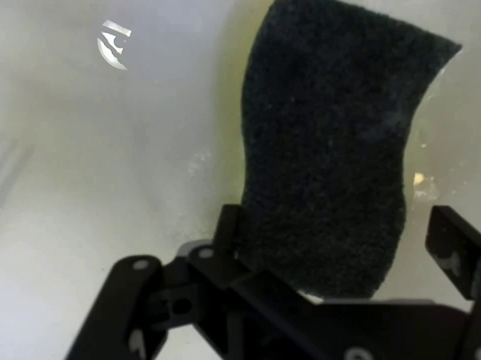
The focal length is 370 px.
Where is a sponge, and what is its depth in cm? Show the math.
Position in the image: (345, 64)
Opposite edges: (242, 121), (402, 171)
Size in pixels = √((402 − 242)² + (171 − 121)²) = 168 px
Physical size ≈ 6.6 cm
Depth = focal length × physical size ÷ size in pixels = 370 × 6.6 ÷ 168 = 14.5 cm
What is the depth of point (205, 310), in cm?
11.7
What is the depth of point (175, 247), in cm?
17.2
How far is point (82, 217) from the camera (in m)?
0.165
